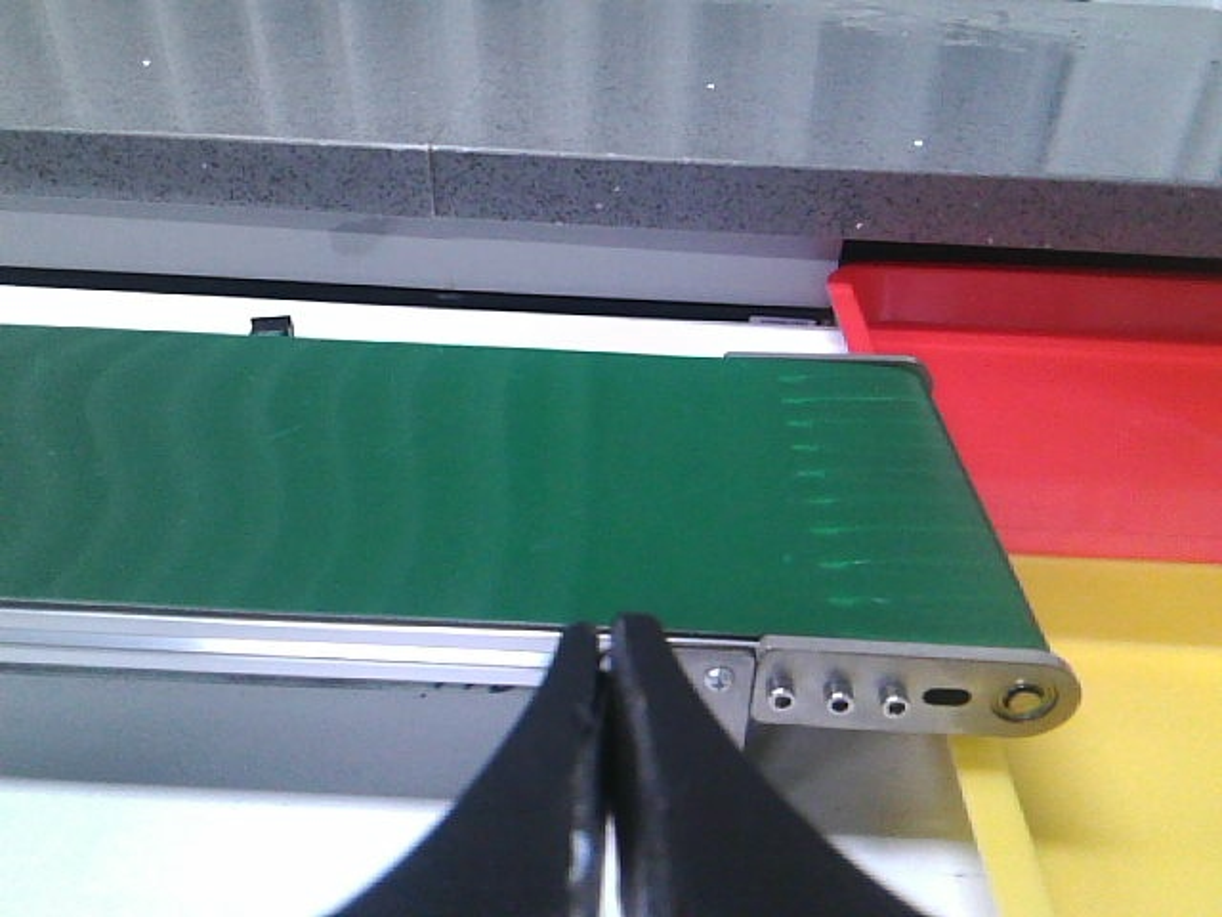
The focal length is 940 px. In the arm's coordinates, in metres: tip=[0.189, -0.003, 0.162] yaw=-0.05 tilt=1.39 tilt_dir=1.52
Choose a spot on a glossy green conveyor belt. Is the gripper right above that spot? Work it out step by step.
Glossy green conveyor belt: pixel (739, 495)
Spot straight below the gripper: below the picture
Offset right in the picture ≈ 0.037 m
Offset up in the picture ≈ 0.157 m
Picture right, in the arm's axes = (cos(yaw), sin(yaw)) = (cos(-0.05), sin(-0.05)) = (0.999, -0.050)
Picture up, in the arm's axes = (-sin(yaw), cos(yaw)) = (0.050, 0.999)
Move = offset right × picture right + offset up × picture up = 0.037 × (0.999, -0.050) + 0.157 × (0.050, 0.999) = (0.045, 0.155) m
Target = tip + move = (0.189, -0.003) + (0.045, 0.155) = (0.234, 0.152) m
Distance to move = √(0.045² + 0.155²) = 0.161 m
Lined up (within 0.02 m)? 0.161 ≥ 0.02, so no
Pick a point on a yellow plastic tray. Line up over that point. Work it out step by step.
Yellow plastic tray: pixel (1096, 812)
Spot straight below the gripper: below the picture
Offset right in the picture ≈ 0.137 m
Offset up in the picture ≈ 0.098 m
Picture right, in the arm's axes = (cos(yaw), sin(yaw)) = (cos(-0.05), sin(-0.05)) = (0.999, -0.050)
Picture up, in the arm's axes = (-sin(yaw), cos(yaw)) = (0.050, 0.999)
Move = offset right × picture right + offset up × picture up = 0.137 × (0.999, -0.050) + 0.098 × (0.050, 0.999) = (0.142, 0.091) m
Target = tip + move = (0.189, -0.003) + (0.142, 0.091) = (0.331, 0.088) m
Distance to move = √(0.142² + 0.091²) = 0.169 m
Lined up to begin with (within 0.02 m)? 0.169 ≥ 0.02, so no
